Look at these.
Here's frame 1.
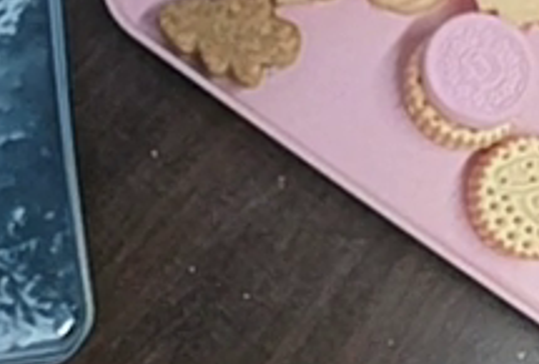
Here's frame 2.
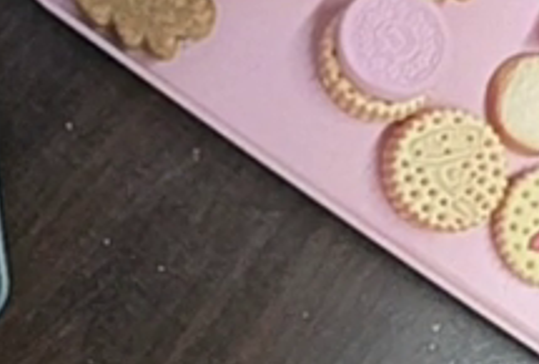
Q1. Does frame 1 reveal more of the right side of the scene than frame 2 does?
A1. No

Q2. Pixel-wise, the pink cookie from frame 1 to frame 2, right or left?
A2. Left

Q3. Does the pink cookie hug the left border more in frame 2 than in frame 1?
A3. Yes

